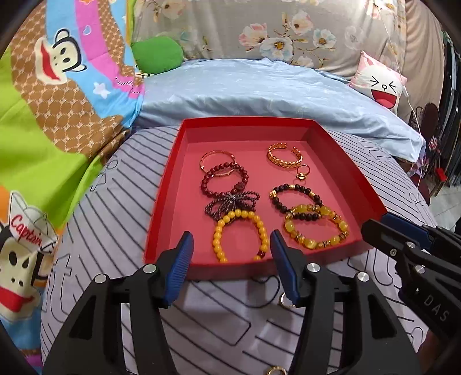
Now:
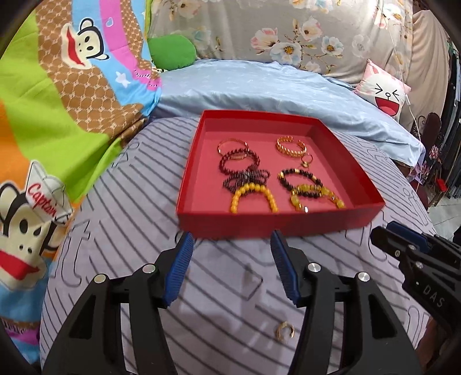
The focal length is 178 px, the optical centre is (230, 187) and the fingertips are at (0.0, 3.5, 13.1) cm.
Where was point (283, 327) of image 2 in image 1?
[274, 370]
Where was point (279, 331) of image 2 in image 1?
[269, 373]
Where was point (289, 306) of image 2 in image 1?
[280, 349]
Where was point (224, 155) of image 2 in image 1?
[207, 172]
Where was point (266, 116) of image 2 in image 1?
[256, 121]
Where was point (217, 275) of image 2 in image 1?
[202, 321]
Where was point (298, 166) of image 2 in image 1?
[294, 180]
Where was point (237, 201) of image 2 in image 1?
[221, 232]
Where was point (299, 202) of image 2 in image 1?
[295, 229]
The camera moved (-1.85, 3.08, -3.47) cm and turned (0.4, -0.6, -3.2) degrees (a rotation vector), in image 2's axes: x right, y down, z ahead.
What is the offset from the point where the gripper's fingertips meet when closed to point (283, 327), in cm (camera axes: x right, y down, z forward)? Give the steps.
In image 1: (274, 370)
Lens distortion: too large to triangulate
Depth ≈ 11.8 cm
Right of the camera ≈ 4.8 cm
Down from the camera ≈ 12.7 cm
From the fingertips = (right, down, depth) - fingertips = (4.8, 12.7, 11.8) - (0.0, 3.5, 13.1) = (4.8, 9.2, -1.3) cm
Between the fingers? no
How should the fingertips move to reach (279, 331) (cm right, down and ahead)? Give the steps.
In image 1: (269, 373)
Lens distortion: too large to triangulate
Depth ≈ 11.5 cm
Right of the camera ≈ 4.3 cm
Down from the camera ≈ 12.8 cm
From the fingertips = (right, down, depth) - fingertips = (4.3, 12.8, 11.5) - (0.0, 3.5, 13.1) = (4.3, 9.3, -1.6) cm
Between the fingers? no
